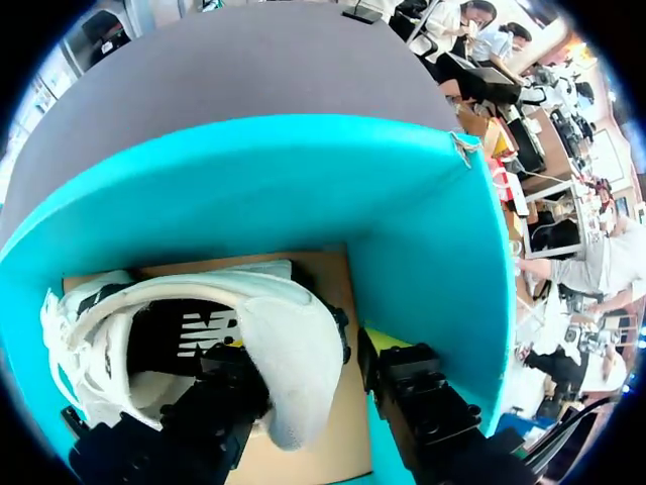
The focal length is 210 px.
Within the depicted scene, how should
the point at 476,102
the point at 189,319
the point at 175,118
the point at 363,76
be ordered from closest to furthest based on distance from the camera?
the point at 189,319 → the point at 175,118 → the point at 363,76 → the point at 476,102

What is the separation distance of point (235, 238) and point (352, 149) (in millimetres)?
80

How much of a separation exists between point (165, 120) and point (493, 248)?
0.299 m

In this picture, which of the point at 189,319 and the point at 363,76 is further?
the point at 363,76

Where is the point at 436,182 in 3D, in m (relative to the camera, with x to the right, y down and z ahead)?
(0.037, -0.021, 0.060)

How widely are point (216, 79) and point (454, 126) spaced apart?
34.6cm

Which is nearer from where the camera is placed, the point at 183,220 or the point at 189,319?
the point at 183,220

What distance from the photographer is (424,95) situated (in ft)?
0.797

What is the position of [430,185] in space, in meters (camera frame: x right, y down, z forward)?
(0.036, -0.021, 0.062)

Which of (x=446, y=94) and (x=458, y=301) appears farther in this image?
(x=446, y=94)

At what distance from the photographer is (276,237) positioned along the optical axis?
11.3cm

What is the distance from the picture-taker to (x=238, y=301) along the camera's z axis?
0.212ft

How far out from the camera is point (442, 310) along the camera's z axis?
0.069 meters

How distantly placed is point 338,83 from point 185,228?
0.257m

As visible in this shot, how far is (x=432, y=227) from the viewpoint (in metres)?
0.070

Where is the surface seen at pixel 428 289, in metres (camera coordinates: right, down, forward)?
(0.043, 0.017, 0.078)

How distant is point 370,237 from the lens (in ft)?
0.413

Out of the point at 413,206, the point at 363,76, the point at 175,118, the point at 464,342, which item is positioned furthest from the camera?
the point at 363,76

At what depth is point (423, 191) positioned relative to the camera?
68 millimetres

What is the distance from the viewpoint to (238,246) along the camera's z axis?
0.119 metres

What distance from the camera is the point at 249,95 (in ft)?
0.616

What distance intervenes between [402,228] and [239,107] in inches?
8.32

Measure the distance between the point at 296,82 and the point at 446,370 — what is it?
296mm
